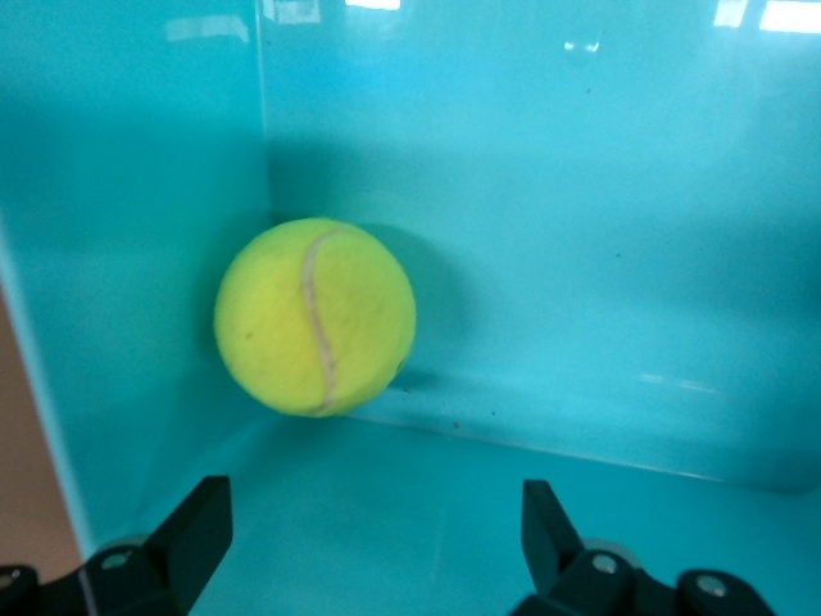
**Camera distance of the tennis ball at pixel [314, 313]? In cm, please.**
14.3

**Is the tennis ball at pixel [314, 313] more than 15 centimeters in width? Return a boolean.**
False

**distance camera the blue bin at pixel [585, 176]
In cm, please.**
15.4

